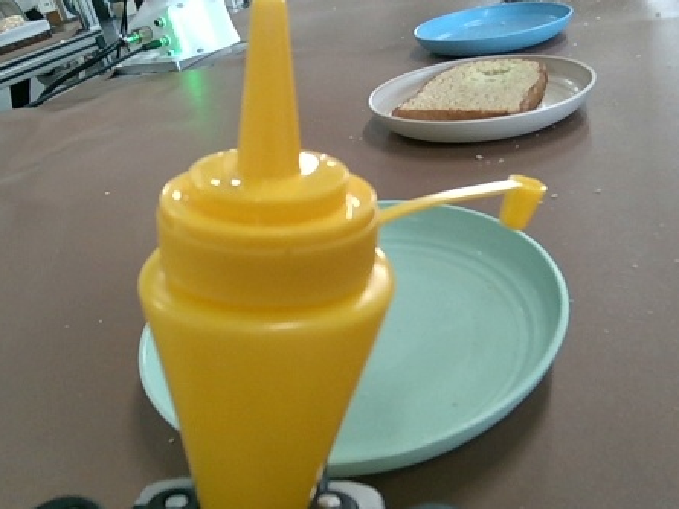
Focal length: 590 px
**Give me the range from the camera to the point at (386, 342). (Unit: centimetres) No need to be exact. Reply in plain English.**
Close to 28 cm.

**Give me the range from the camera to the point at (180, 151). (Unit: centimetres) No need to be exact. Reply in plain English.**
Close to 60 cm.

**Give me the range from the camera to the point at (93, 118). (Unit: centimetres) No need to be exact. Reply in plain English.**
Close to 78 cm.

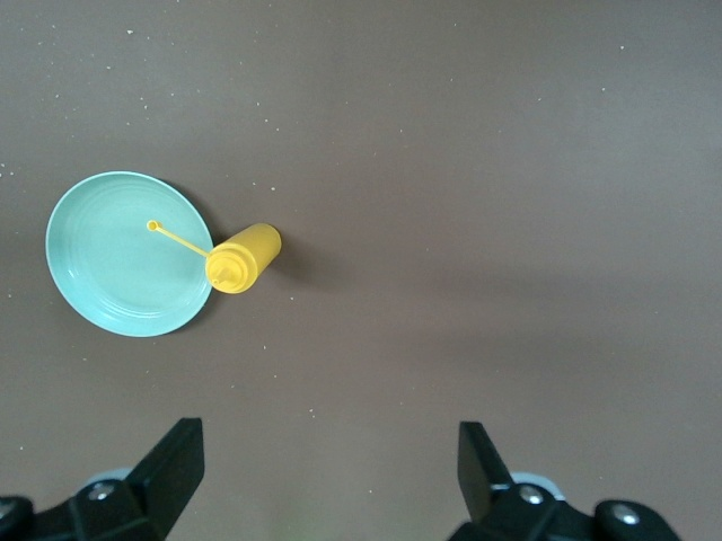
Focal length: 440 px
**Give me the range from the camera to the point at (525, 344). (Unit: centimetres) No need to be exact. Reply in plain English.**
Close to 56 cm.

**Give me the range from the camera to the point at (425, 432). (Unit: centimetres) No need to be exact. Reply in plain English.**
Close to 59 cm.

**Give me the range from the camera to the point at (449, 361). (Unit: centimetres) No need to be exact. Reply in plain English.**
Close to 57 cm.

